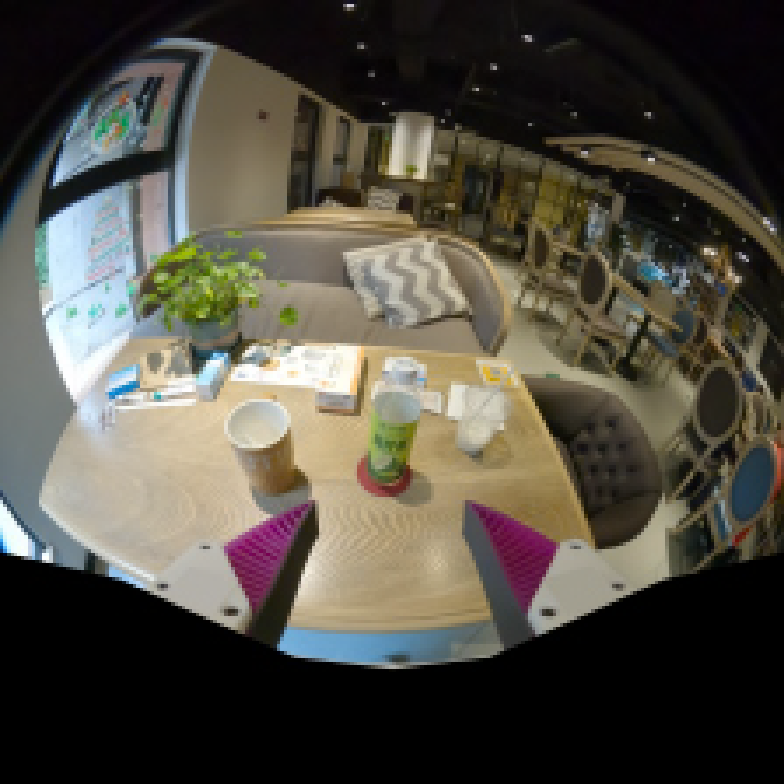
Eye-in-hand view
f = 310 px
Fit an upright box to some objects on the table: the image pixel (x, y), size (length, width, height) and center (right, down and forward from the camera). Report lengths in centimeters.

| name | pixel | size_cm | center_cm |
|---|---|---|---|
| brown paper cup | [257, 432] | [9.6, 9.4, 13.0] | [-19.0, 8.9, 41.3] |
| clear plastic cup | [488, 407] | [7.9, 6.1, 11.7] | [15.5, 5.8, 52.9] |

